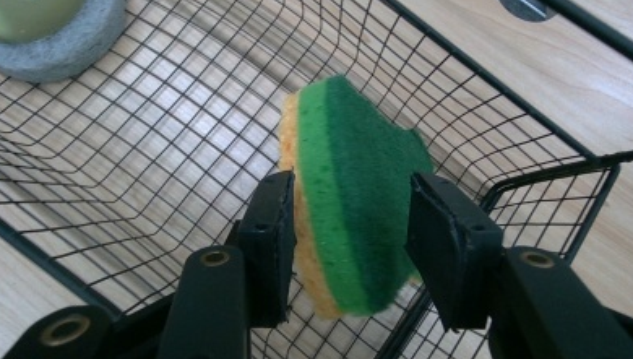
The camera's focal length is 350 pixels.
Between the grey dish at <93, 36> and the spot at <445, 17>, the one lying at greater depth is the spot at <445, 17>.
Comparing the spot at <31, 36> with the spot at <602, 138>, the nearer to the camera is the spot at <31, 36>.
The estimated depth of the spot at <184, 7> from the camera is 208 mm.
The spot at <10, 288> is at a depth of 176 mm.
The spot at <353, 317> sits 185 mm from the camera.
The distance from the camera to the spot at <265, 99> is 203 mm.
